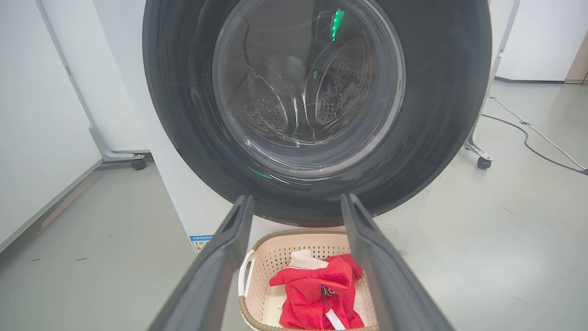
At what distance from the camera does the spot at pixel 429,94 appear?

32.3 centimetres.

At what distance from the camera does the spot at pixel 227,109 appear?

40.0 centimetres.

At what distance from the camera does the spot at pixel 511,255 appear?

61.0 centimetres.

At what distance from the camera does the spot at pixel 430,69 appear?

30.9 centimetres.

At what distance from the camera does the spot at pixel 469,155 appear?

110.8 centimetres.

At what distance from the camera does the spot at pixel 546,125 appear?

142.3 centimetres.

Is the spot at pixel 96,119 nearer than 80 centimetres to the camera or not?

Nope.

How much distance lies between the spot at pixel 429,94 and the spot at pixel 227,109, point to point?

32.5 centimetres.

